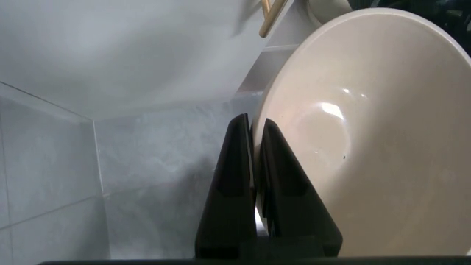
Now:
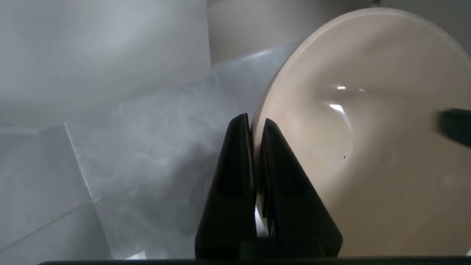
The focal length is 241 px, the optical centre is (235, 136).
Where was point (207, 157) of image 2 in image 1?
[211, 169]
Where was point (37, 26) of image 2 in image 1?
[165, 48]
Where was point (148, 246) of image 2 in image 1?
[144, 246]
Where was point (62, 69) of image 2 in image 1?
[146, 76]
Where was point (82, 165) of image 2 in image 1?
[100, 161]
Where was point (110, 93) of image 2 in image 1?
[152, 101]
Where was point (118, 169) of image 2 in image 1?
[132, 169]
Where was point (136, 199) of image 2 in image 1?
[143, 199]
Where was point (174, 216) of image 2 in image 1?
[174, 219]
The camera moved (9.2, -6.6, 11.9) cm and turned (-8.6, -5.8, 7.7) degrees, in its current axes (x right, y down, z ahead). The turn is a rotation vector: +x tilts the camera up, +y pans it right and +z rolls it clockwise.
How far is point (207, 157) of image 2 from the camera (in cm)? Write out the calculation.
Same point in image 1: (211, 169)
Lens distortion: small
Corrected for the turn = (211, 169) rotated by (8.6, 5.8, -7.7) degrees = (238, 134)
Shift in x = 238 − 207 = 31 px
Pixels from centre = 238 − 235 = 3 px
Depth = (focal length × move right − pixels from centre × move ahead) ÷ shift = (241 × 9.2 − 3 × 11.9) ÷ 31 = (2217.2 − 35.7) ÷ 31 = 2181.5 ÷ 31 = 70.4 cm
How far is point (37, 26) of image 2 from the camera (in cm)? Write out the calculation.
Same point in image 1: (165, 48)
Lens distortion: small
Corrected for the turn = (165, 48) rotated by (8.6, 5.8, -7.7) degrees = (173, 17)
Shift in x = 173 − 37 = 136 px
Pixels from centre = 173 − 235 = -62 px
Depth = (focal length × move right − pixels from centre × move ahead) ÷ shift = (241 × 9.2 − (-62) × 11.9) ÷ 136 = (2217.2 − (-737.8)) ÷ 136 = 2955 ÷ 136 = 21.7 cm
